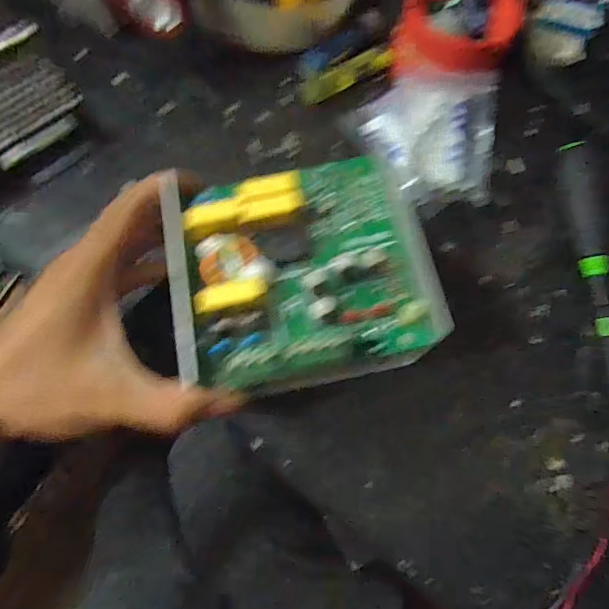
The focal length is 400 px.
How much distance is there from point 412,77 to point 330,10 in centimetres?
8.9

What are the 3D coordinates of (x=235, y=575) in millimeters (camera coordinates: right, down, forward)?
(-60, 235, 346)

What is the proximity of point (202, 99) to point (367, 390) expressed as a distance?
0.250 m

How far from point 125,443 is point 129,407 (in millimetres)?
476

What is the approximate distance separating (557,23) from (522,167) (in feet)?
0.456

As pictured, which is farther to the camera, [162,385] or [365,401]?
[365,401]

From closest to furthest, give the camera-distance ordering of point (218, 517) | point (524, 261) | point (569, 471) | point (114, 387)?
point (114, 387), point (569, 471), point (524, 261), point (218, 517)

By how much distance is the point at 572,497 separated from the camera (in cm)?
23.3

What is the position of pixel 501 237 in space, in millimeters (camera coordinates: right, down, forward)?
(137, -47, 278)

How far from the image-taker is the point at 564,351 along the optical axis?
259 mm

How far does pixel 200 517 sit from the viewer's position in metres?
0.363

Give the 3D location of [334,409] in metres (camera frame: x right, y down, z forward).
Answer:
(0.018, 0.064, 0.246)

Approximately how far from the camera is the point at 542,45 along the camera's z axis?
13.12 inches

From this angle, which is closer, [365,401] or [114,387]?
[114,387]

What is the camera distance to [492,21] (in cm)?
30.1

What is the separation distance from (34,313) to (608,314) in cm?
32.6

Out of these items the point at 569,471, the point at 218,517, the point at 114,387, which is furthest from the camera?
the point at 218,517

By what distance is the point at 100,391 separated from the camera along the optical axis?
0.559 feet

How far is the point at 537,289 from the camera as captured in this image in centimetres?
26.8

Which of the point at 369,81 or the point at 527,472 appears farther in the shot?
the point at 369,81

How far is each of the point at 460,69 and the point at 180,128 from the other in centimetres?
20.8

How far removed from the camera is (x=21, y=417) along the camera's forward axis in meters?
0.168

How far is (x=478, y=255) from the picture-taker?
0.899 ft
